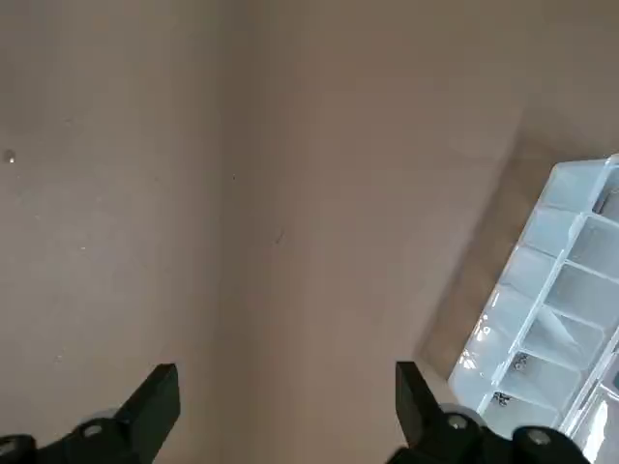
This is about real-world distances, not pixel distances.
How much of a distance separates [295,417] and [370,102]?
45.9 cm

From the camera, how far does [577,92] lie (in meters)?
0.466

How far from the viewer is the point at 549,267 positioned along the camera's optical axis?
1.372 ft

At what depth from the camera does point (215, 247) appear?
0.508m

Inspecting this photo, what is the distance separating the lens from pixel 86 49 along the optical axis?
0.461 meters

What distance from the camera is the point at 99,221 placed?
0.503 metres

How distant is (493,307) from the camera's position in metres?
0.502

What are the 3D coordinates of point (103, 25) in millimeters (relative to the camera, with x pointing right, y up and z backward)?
(-254, 256, -456)

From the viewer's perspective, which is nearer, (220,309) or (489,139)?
(489,139)

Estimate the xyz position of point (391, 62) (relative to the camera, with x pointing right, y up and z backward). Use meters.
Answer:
(0.100, 0.212, -0.461)

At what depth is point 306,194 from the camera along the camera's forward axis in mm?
493

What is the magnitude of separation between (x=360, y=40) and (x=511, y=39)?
0.606ft

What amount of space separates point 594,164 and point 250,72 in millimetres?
412

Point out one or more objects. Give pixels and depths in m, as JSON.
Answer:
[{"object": "box", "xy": [550, 309], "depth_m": 0.435}]

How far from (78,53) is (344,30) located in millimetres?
331

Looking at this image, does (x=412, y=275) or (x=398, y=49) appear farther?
(x=412, y=275)

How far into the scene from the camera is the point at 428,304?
521mm
